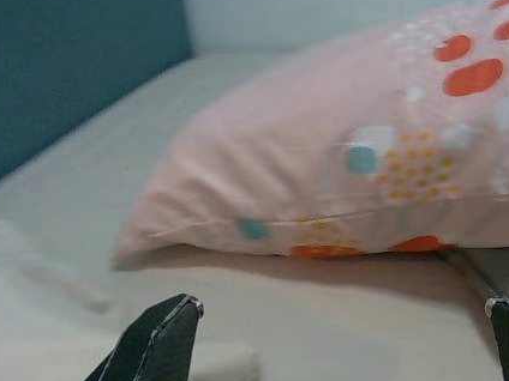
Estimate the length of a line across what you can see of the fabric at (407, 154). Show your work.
True size ~ 16.8 cm
Opposite edges: (402, 24), (412, 249)
Size in the image = sqrt((412 - 402)**2 + (249 - 24)**2) = 225 px
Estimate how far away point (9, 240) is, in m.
0.464
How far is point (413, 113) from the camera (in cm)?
31.7
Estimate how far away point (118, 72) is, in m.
0.847
